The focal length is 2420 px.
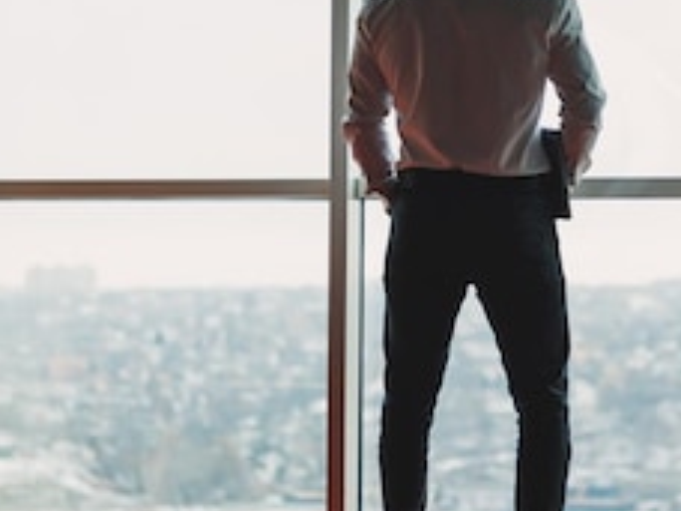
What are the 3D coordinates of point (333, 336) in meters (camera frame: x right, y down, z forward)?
(-0.01, 0.17, 5.05)

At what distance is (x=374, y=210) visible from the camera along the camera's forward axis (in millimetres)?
5118

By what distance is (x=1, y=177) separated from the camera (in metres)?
5.33

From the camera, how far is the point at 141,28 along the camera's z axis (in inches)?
207

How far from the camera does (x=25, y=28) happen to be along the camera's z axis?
534 cm

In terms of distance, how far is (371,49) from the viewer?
4.50m

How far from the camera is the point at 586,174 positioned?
4.90m

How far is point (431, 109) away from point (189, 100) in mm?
955

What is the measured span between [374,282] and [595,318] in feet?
1.58

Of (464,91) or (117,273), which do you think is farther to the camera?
(117,273)

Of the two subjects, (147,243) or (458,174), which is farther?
(147,243)

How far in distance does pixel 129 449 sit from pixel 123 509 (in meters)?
0.13

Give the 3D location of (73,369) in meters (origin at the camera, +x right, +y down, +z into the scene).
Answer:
(-0.57, 0.24, 5.29)

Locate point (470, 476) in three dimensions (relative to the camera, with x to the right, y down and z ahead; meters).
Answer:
(0.27, 0.46, 5.06)

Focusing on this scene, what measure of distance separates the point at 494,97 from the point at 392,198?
0.29 m

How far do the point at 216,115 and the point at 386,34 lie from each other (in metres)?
0.82

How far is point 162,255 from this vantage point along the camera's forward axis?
5.23 metres

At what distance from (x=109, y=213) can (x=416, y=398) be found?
1048 mm

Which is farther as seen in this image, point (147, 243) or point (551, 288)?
point (147, 243)

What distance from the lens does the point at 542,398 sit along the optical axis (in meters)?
4.44

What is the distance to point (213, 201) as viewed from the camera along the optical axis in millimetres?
5188
